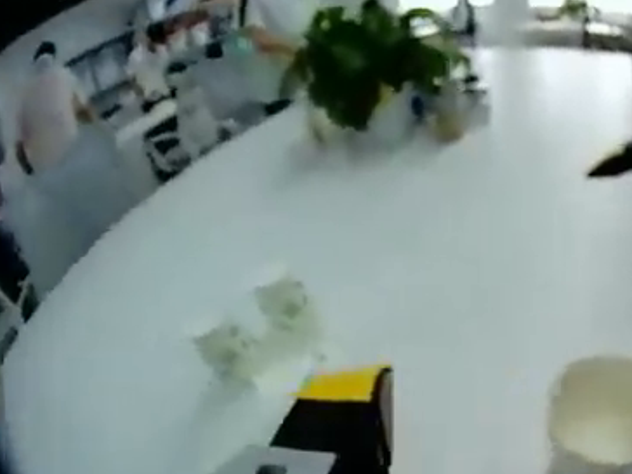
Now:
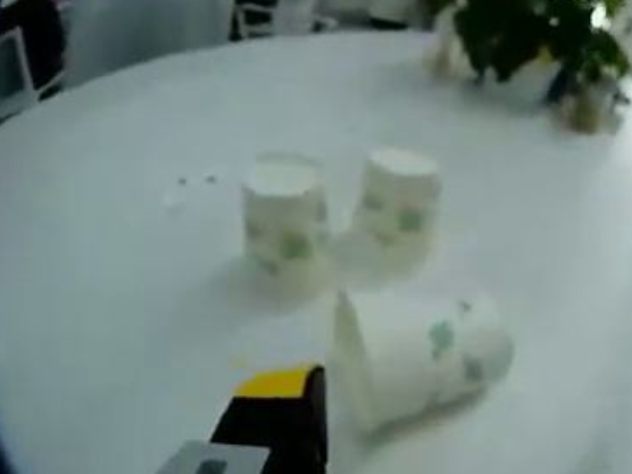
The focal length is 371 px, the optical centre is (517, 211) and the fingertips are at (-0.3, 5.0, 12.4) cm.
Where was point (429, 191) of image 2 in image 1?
[293, 285]
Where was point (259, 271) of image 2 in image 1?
[220, 382]
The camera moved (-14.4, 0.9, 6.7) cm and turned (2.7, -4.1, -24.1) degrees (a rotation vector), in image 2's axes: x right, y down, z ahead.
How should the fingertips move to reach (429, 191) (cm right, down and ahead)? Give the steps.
Match in image 1: (293, 285)
Lens distortion: too large to triangulate
Depth ≈ 24.6 cm
Right of the camera = (x − centre x) × depth / focal length = (429 − 517) × 24.6 / 371 = -5.8 cm
Down from the camera = (y − centre y) × depth / focal length = (191 − 211) × 24.6 / 371 = -1.3 cm
Offset = (right, down, depth) − fingertips = (-5.8, -1.3, 24.6) − (-0.3, 5.0, 12.4) = (-5.5, -6.3, 12.2) cm
If I closed now, would that point be between the fingertips? no
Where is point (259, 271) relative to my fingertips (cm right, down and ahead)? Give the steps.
Match in image 1: (220, 382)
Lens distortion: too large to triangulate
Depth ≈ 19.4 cm
Right of the camera ≈ -16.6 cm
Down from the camera ≈ 3.9 cm
Offset = (right, down, depth) − fingertips = (-16.6, 3.9, 19.4) − (-0.3, 5.0, 12.4) = (-16.3, -1.1, 7.0) cm
If I closed now, would that point be between the fingertips? no
